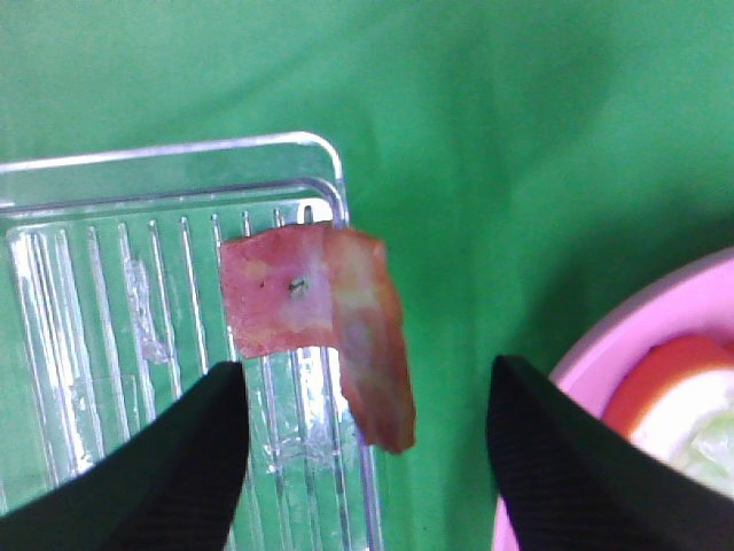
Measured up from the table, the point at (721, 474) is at 26 mm.
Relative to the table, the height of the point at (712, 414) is 24 mm.
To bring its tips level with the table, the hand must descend 77 mm.
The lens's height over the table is 191 mm.
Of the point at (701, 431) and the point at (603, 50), the point at (701, 431) is higher.
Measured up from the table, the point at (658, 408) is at 21 mm.
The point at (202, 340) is 0 mm above the table.
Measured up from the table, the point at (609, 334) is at 32 mm.
